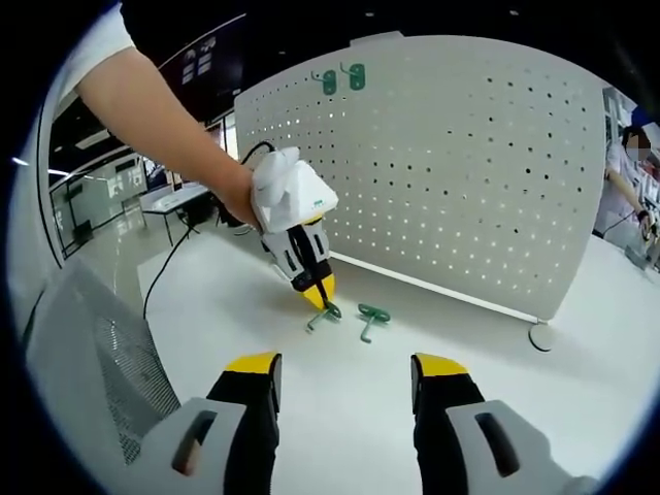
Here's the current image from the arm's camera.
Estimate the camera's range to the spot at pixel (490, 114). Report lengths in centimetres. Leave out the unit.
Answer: 16.9
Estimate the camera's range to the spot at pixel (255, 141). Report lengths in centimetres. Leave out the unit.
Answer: 42.4
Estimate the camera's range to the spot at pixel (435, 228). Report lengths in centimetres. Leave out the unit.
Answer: 27.9
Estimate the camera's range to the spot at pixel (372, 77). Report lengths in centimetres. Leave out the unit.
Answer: 22.7
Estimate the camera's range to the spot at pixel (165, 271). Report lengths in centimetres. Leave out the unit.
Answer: 39.1
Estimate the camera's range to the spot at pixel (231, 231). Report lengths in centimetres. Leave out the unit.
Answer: 57.1
